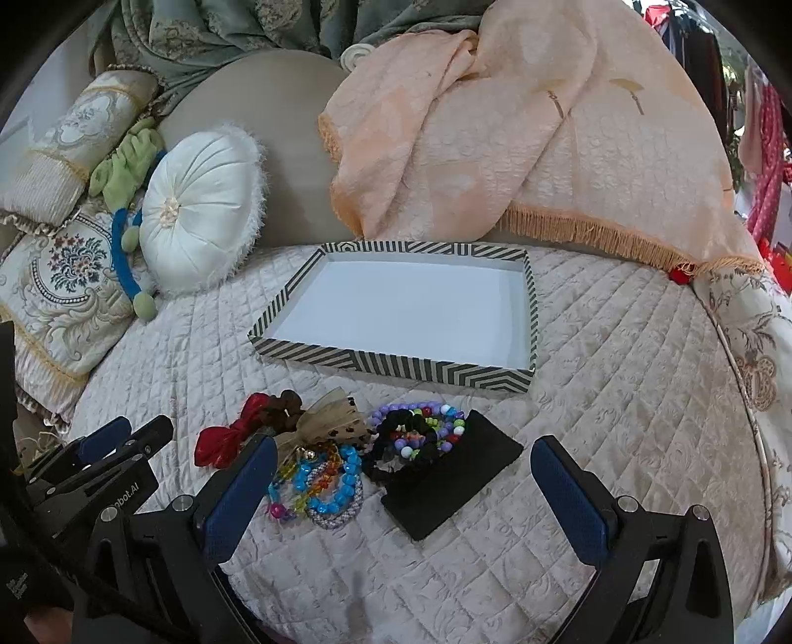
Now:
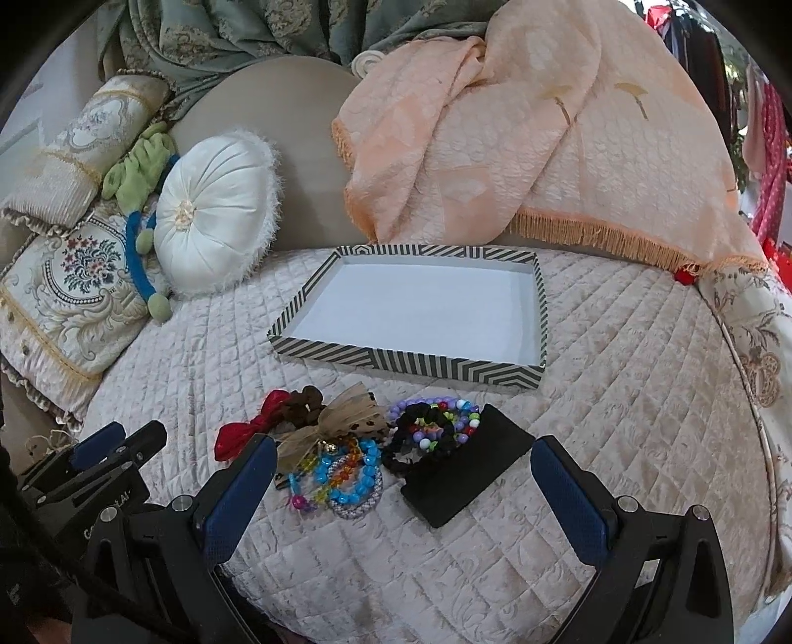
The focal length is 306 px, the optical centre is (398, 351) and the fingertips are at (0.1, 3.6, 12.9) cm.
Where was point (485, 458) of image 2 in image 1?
[471, 466]
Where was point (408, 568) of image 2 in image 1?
[389, 580]
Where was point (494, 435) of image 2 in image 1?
[480, 442]
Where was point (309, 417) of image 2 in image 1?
[288, 422]
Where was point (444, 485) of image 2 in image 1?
[426, 496]
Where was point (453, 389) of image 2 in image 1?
[438, 393]
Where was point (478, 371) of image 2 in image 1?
[464, 374]
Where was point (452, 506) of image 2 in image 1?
[435, 516]
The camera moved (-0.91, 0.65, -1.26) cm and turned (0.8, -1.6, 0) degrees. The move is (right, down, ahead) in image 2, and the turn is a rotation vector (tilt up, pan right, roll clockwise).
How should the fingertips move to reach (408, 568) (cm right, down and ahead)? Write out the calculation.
Match in image 1: (389, 580)
Lens distortion: too large to triangulate
Depth by eye: about 19.3 cm
Right of the camera: about 0.8 cm
Down from the camera: about 16.7 cm
From the fingertips = (right, down, depth) - fingertips = (0.8, 16.7, 19.3) - (0.1, 3.6, 12.9) = (0.7, 13.1, 6.4) cm
Between the fingers? no
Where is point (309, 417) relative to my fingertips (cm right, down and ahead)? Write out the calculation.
Match in image 1: (288, 422)
Lens distortion: too large to triangulate
Depth by eye: about 27.2 cm
Right of the camera: about -8.3 cm
Down from the camera: about 6.1 cm
From the fingertips = (right, down, depth) - fingertips = (-8.3, 6.1, 27.2) - (0.1, 3.6, 12.9) = (-8.4, 2.5, 14.3) cm
Between the fingers? no
